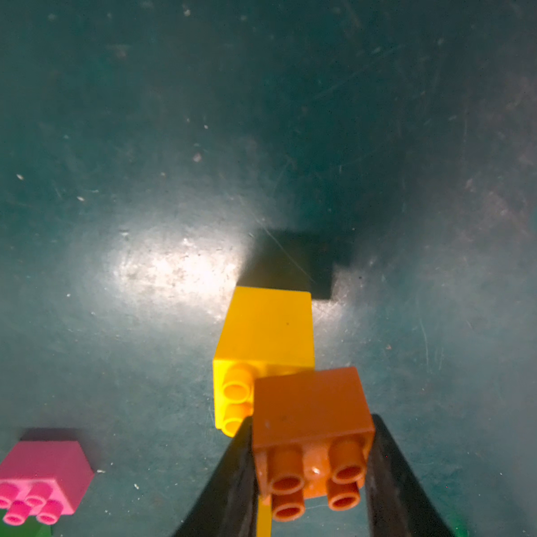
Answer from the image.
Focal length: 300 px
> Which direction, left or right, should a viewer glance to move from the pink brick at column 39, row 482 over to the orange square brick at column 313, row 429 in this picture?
right
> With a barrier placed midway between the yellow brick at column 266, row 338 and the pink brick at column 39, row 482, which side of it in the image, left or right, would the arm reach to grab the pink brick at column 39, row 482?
left
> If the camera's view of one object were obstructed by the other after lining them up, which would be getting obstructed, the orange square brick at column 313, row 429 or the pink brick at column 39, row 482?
the pink brick
